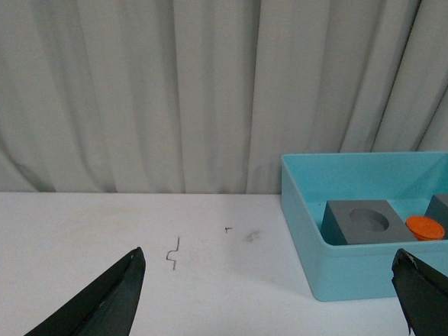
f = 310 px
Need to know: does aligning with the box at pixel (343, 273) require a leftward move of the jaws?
No.
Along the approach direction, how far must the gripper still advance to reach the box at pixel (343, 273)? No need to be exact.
That'd be 7 inches.
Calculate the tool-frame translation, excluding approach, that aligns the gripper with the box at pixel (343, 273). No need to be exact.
Go 5 inches right and 8 inches down.
